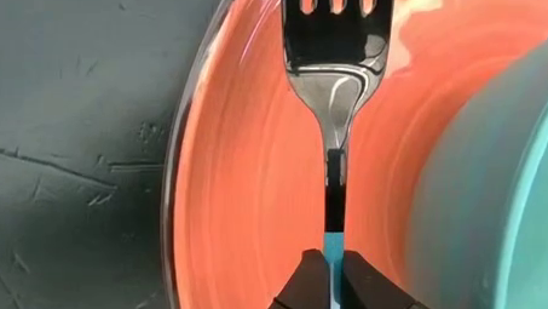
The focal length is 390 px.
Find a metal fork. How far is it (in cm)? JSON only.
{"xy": [336, 43], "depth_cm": 8.6}
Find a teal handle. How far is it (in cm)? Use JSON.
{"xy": [334, 236], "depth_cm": 9.9}
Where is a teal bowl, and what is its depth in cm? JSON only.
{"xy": [543, 250], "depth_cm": 15.6}
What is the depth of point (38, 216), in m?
0.12
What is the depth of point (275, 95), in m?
0.12
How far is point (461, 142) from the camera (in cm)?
12.1
